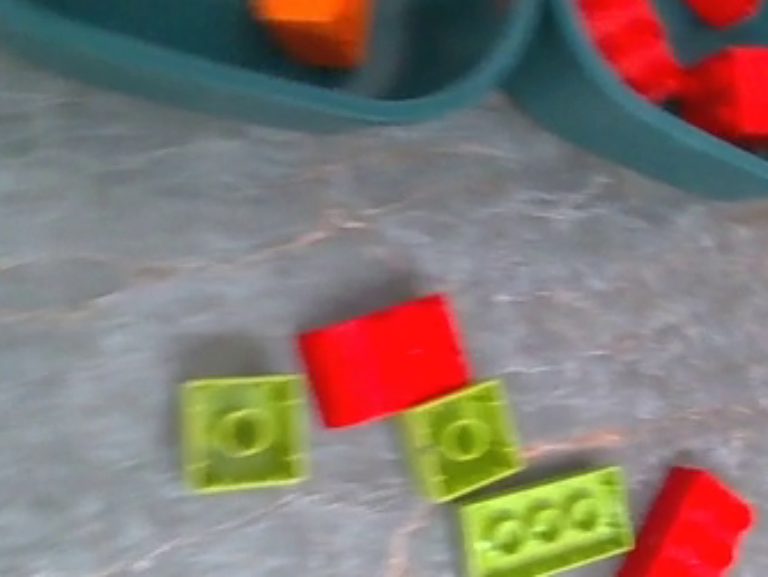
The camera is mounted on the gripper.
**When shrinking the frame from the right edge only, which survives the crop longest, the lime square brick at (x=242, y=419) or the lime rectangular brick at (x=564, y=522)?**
the lime square brick

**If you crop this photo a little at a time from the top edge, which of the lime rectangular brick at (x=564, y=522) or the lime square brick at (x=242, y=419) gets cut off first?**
the lime square brick

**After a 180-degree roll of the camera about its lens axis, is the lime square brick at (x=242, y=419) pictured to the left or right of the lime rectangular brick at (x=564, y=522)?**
right

